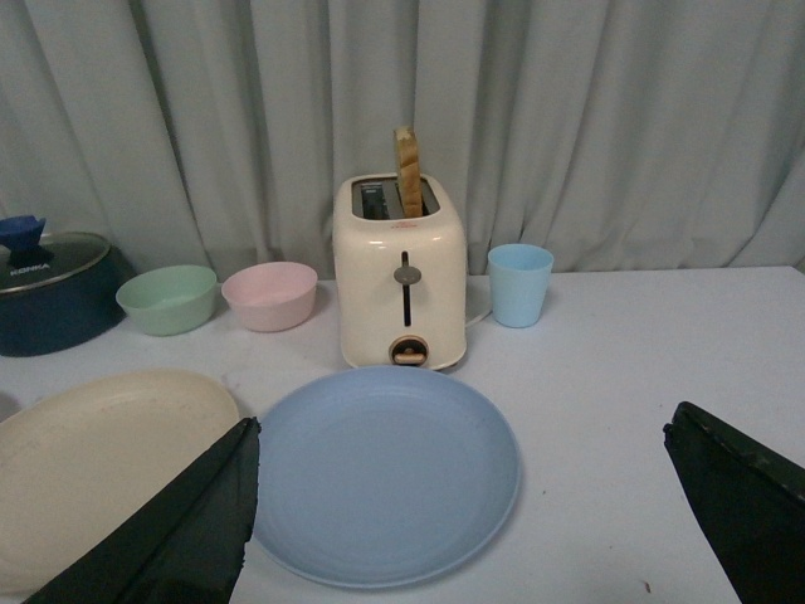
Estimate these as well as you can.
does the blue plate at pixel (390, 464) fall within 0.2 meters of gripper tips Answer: No.
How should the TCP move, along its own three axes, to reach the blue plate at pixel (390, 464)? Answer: Left by 0.019 meters, down by 0.258 meters, forward by 0.225 meters.
